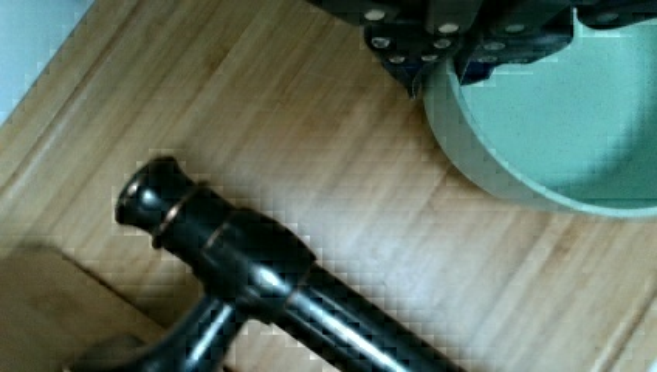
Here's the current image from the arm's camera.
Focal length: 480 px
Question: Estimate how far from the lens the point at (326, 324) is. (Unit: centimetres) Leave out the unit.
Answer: 13.8

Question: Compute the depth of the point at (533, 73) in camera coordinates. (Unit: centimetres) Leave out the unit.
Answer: 20.4

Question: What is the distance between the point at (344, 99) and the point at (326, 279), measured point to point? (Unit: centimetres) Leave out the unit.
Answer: 9.9

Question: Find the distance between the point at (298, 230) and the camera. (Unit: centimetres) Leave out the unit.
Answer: 21.0

